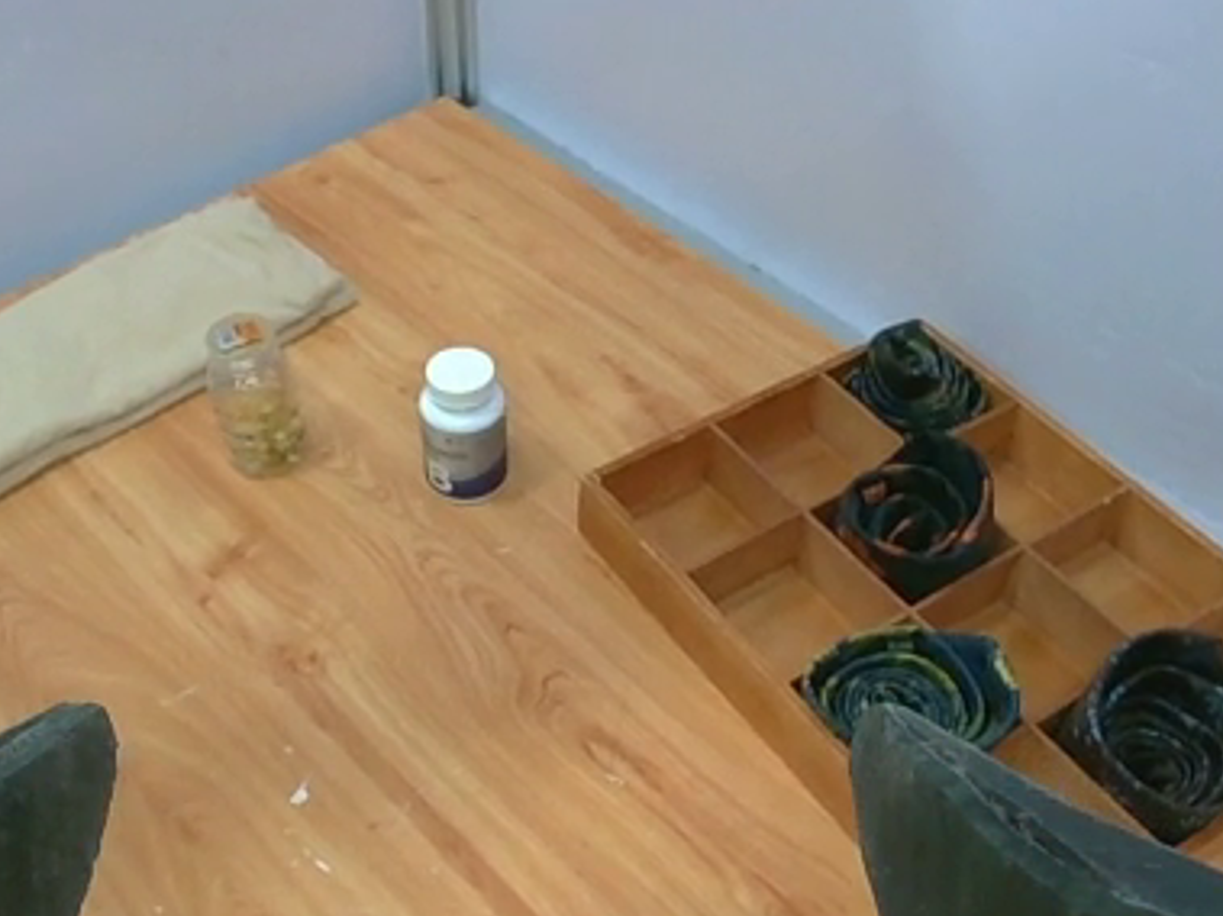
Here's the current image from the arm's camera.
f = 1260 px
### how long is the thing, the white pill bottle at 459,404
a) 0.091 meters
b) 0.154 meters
a)

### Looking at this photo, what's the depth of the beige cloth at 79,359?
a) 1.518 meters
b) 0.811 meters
b)

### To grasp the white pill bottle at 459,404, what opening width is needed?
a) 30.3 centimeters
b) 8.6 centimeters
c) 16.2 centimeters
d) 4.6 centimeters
d)

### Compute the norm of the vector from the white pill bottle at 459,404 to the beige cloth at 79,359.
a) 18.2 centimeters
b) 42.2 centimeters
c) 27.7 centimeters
c)

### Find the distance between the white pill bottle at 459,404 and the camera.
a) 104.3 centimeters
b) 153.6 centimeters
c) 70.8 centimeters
c)

